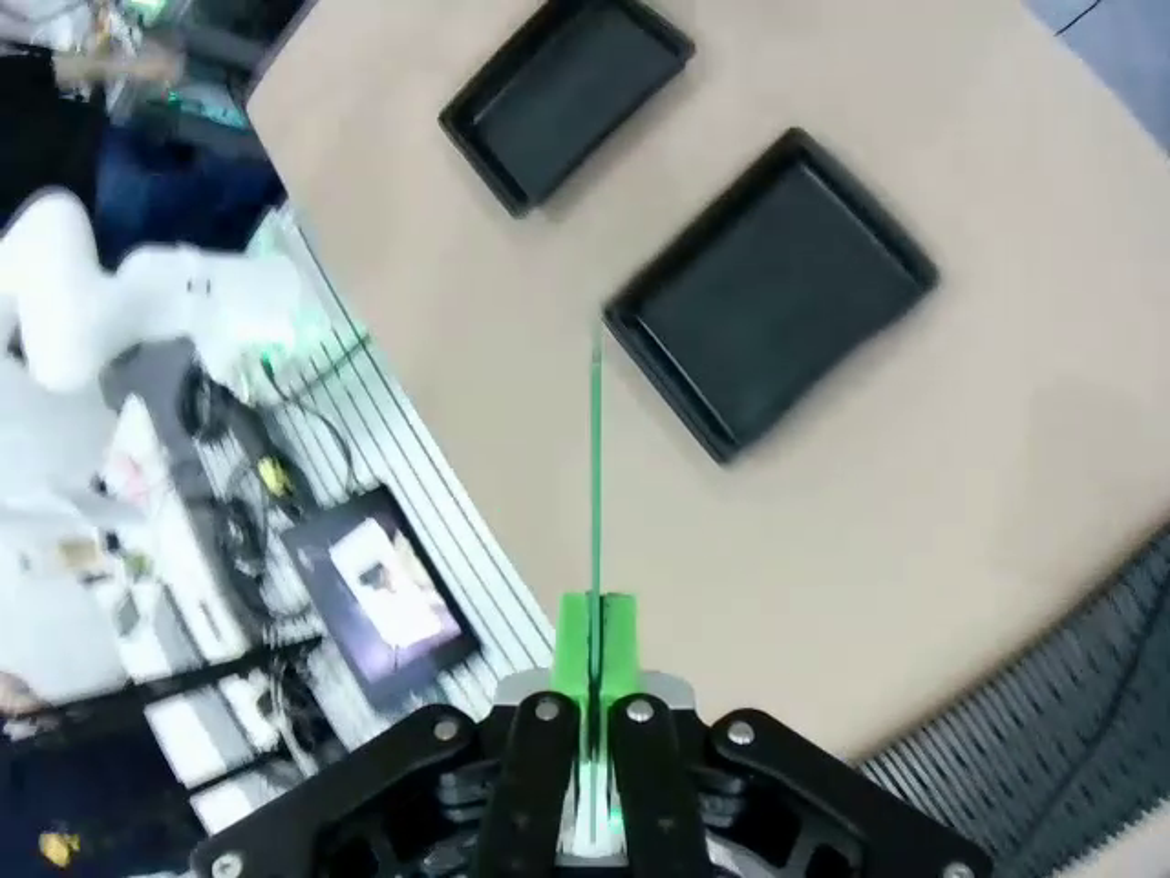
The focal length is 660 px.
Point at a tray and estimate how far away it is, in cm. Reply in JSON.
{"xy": [794, 266], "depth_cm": 41.2}
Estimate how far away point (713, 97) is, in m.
0.426
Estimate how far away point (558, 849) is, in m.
0.079
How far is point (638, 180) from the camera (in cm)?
45.9
